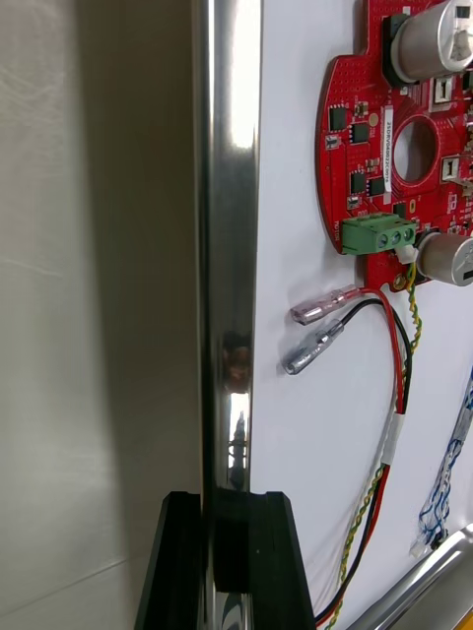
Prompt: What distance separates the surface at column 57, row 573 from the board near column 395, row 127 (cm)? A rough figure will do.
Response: Approx. 18 cm.

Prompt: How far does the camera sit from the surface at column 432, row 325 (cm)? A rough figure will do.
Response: Approx. 19 cm.

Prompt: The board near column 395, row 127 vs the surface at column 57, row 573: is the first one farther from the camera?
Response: Yes.

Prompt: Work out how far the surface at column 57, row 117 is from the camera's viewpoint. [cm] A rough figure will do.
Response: Approx. 8 cm.

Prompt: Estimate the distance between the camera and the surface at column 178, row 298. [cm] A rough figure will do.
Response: Approx. 11 cm.

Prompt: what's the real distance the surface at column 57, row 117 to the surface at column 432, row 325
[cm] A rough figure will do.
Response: Approx. 18 cm.

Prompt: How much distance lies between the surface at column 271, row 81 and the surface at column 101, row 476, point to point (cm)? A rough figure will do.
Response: Approx. 12 cm.

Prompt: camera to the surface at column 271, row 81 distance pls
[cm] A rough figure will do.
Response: Approx. 11 cm.

